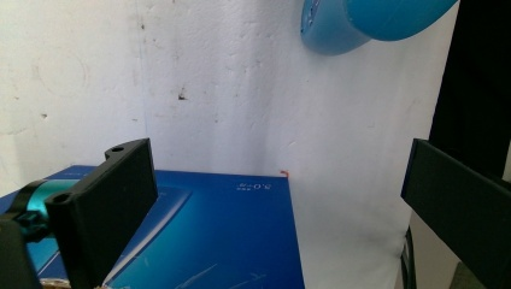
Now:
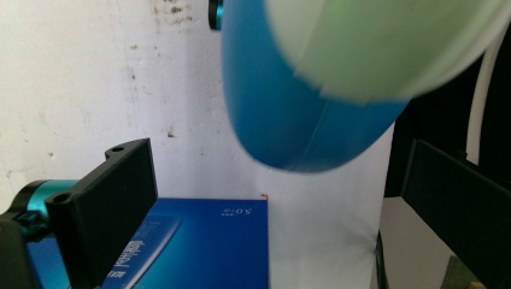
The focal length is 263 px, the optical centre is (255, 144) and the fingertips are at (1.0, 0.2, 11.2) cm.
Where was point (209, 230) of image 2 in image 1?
[223, 203]
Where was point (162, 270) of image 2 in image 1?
[169, 242]
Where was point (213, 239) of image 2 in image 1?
[230, 212]
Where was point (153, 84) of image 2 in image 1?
[165, 36]
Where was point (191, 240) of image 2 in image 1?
[203, 212]
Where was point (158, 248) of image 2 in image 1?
[164, 219]
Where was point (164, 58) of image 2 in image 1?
[179, 5]
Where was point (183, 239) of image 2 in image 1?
[193, 211]
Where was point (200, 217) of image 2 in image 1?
[212, 190]
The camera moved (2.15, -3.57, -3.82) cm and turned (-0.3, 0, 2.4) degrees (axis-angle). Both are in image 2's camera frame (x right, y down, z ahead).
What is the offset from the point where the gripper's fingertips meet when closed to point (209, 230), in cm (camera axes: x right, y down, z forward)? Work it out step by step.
Same point in image 1: (223, 203)
Lens distortion: small
Corrected for the turn = (223, 203) rotated by (0.3, 0, -2.4) degrees = (226, 203)
Disparity in y = 203 - 230 = -27 px
Pixels from centre = 203 - 144 = 59 px
Depth = (focal length × move down - pixels from centre × move ahead) / disparity = (263 × (-3.57) - 59 × (-3.82)) / (-27) = (-938.91 - (-225.38)) / (-27) = -713.53 / (-27) = 26.4 cm
Right of the camera = (x - centre x) × depth / focal length = (209 - 255) × 26.4 / 263 = -4.6 cm
Down from the camera = (y - centre y) × depth / focal length = (230 - 144) × 26.4 / 263 = 8.6 cm
From the fingertips = (right, down, depth) - fingertips = (-4.6, 8.6, 26.4) - (1.0, 0.2, 11.2) = (-5.6, 8.4, 15.2) cm
Between the fingers? no
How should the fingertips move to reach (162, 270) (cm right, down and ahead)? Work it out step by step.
Same point in image 1: (169, 242)
Lens distortion: small
Corrected for the turn = (169, 242) rotated by (0.3, 0, -2.4) degrees = (173, 244)
Disparity in y = 244 - 270 = -26 px
Pixels from centre = 244 - 144 = 100 px
Depth = (focal length × move down - pixels from centre × move ahead) / disparity = (263 × (-3.57) - 100 × (-3.82)) / (-26) = (-938.91 - (-382)) / (-26) = -556.91 / (-26) = 21.4 cm
Right of the camera ≈ -7.7 cm
Down from the camera ≈ 10.4 cm
From the fingertips = (right, down, depth) - fingertips = (-7.7, 10.4, 21.4) - (1.0, 0.2, 11.2) = (-8.7, 10.2, 10.2) cm
Between the fingers? no
